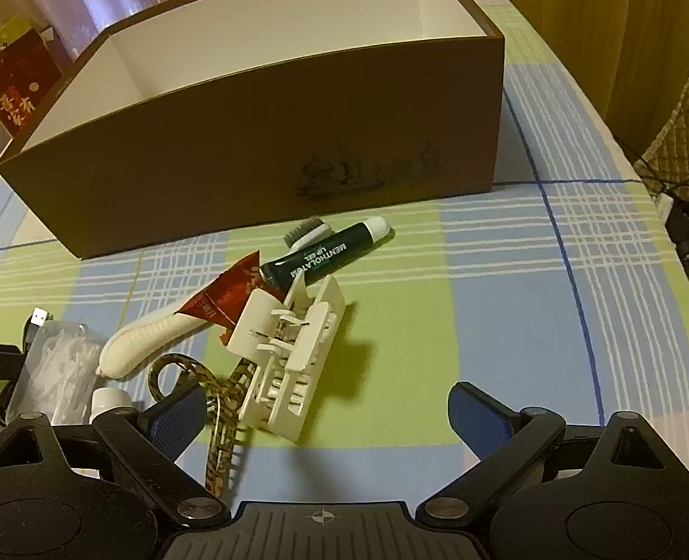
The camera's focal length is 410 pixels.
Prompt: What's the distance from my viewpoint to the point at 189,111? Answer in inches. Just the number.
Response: 8.3

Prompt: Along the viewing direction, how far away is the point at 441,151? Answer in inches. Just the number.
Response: 9.7

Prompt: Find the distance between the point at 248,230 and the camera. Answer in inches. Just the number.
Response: 11.6

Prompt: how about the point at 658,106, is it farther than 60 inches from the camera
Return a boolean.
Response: false

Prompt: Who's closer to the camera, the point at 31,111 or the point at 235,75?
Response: point at 235,75

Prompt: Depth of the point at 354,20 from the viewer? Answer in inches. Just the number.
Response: 15.2

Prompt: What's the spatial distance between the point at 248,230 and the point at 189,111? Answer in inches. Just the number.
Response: 4.1

